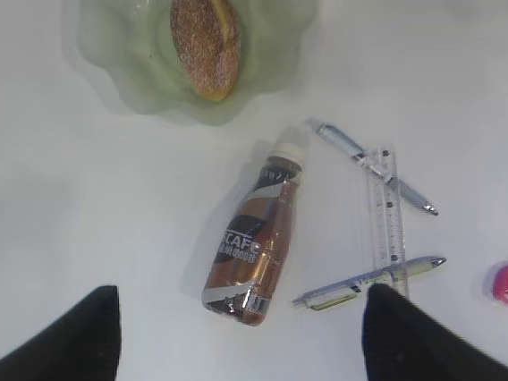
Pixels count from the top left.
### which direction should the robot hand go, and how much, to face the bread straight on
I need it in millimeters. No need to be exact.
left by 30 / up by 74

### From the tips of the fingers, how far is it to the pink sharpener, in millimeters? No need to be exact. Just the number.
376

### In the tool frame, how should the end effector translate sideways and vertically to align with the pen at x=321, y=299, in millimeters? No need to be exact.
right by 77 / down by 159

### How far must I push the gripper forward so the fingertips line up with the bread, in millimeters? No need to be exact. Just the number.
311

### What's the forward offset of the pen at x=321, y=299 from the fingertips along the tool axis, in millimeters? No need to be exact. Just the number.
248

